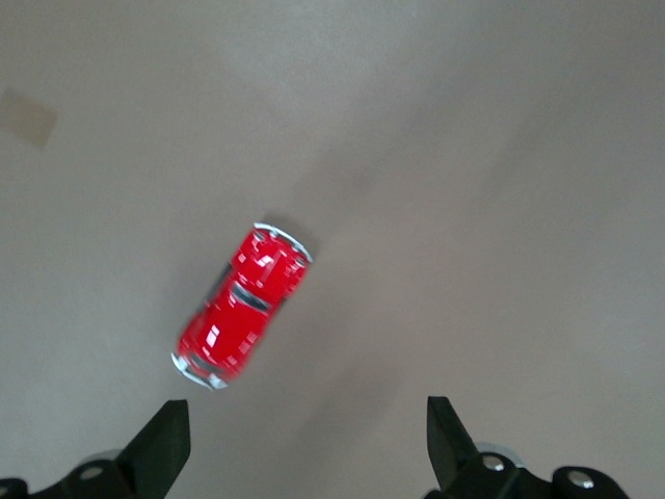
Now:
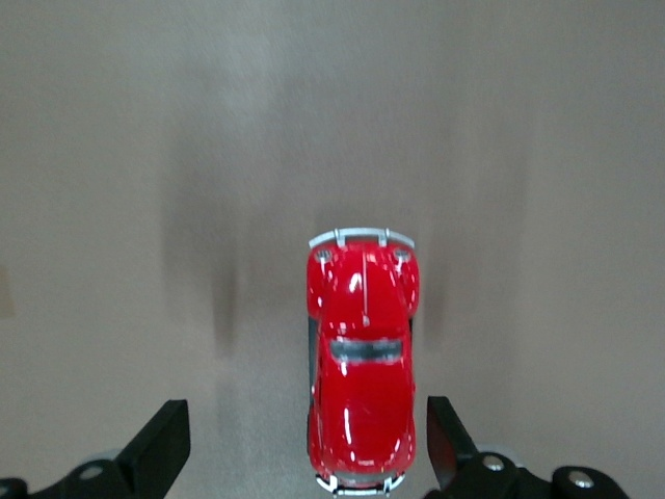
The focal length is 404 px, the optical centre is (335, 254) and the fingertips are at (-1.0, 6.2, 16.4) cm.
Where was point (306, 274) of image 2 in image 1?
[242, 240]
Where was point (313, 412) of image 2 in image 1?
[198, 316]
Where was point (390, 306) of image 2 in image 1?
[277, 285]
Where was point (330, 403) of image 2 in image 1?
[214, 317]
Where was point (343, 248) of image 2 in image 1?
[272, 239]
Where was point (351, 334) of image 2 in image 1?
[248, 286]
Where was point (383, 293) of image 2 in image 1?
[278, 276]
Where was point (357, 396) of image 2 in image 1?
[231, 321]
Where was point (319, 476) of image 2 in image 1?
[177, 355]
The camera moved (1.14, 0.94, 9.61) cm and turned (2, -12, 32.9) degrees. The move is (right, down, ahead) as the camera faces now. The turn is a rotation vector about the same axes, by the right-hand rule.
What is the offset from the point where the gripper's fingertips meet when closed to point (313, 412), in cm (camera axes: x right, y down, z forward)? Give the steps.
Same point in image 1: (198, 316)
Lens distortion: small
With the camera's turn undone = (198, 316) rotated by (-2, 12, -32.9) degrees = (339, 367)
Disparity in y = 367 - 412 = -45 px
Pixels from centre = 367 - 254 = 113 px
Depth = (focal length * move down - pixels from centre * move ahead) / disparity = (404 * 0.94 - 113 * 9.61) / (-45) = (379.76 - 1085.93) / (-45) = -706.17 / (-45) = 15.7 cm
Right of the camera = (x - centre x) * depth / focal length = (313 - 335) * 15.7 / 404 = -0.9 cm
Down from the camera = (y - centre y) * depth / focal length = (412 - 254) * 15.7 / 404 = 6.1 cm
Offset = (right, down, depth) - fingertips = (-0.9, 6.1, 15.7) - (-1.0, 6.2, 16.4) = (0.1, -0.1, -0.7) cm
Between the fingers? yes
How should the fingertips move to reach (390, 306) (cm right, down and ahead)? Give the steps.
Same point in image 1: (277, 285)
Lens distortion: small
With the camera's turn undone = (277, 285) rotated by (-2, 12, -32.9) degrees = (388, 301)
Disparity in y = 301 - 306 = -5 px, too small to triangulate
Depth ≈ 14.8 cm
Right of the camera = (x - centre x) * depth / focal length = (390 - 335) * 14.8 / 404 = 2.0 cm
Down from the camera = (y - centre y) * depth / focal length = (306 - 254) * 14.8 / 404 = 1.9 cm
Offset = (right, down, depth) - fingertips = (2.0, 1.9, 14.8) - (-1.0, 6.2, 16.4) = (3.0, -4.3, -1.6) cm
Between the fingers? no
